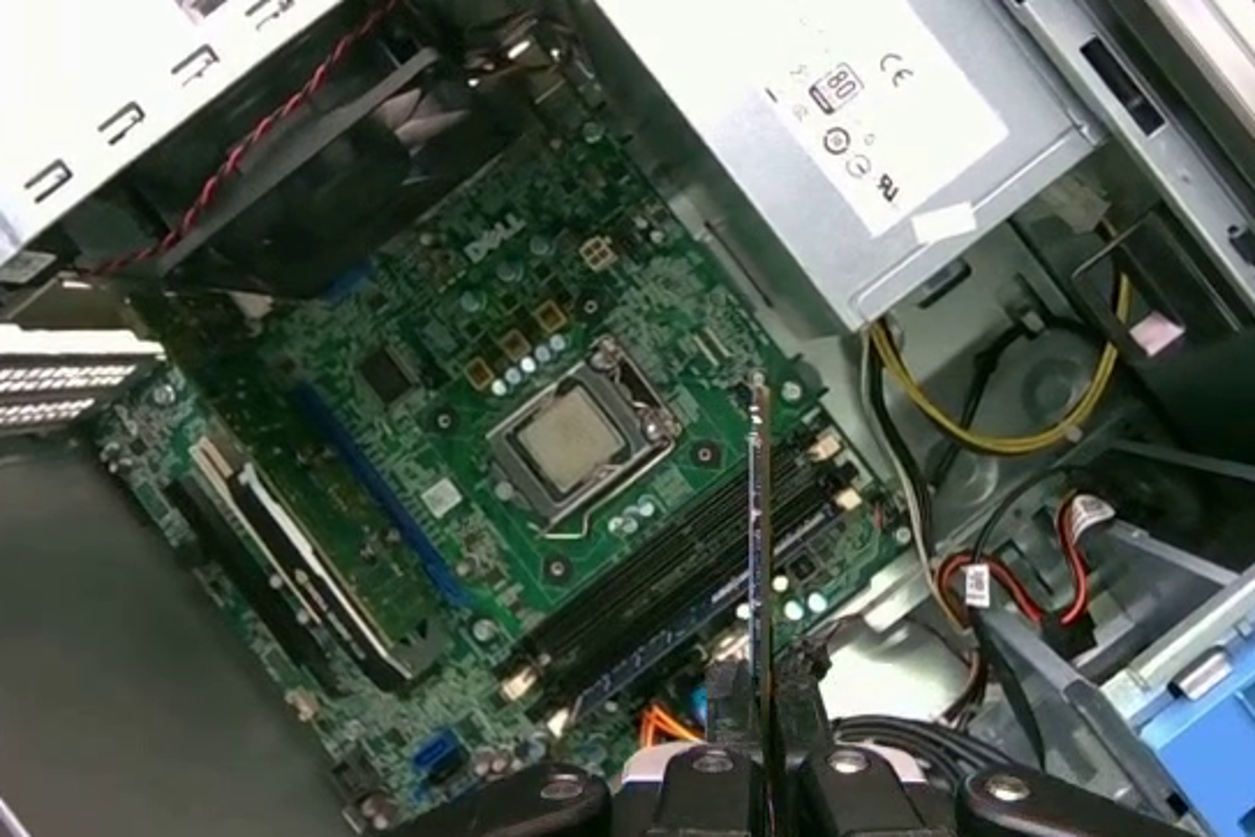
**What 3D move in camera directions (left/right, up/down, forward/back) takes the green motherboard at (447, 479) to the position of the square silver processor at (597, 428)?**
right by 6 centimeters, then up by 2 centimeters, then back by 1 centimeter

**Does the width of the square silver processor exceed 10 centimeters?**
nope

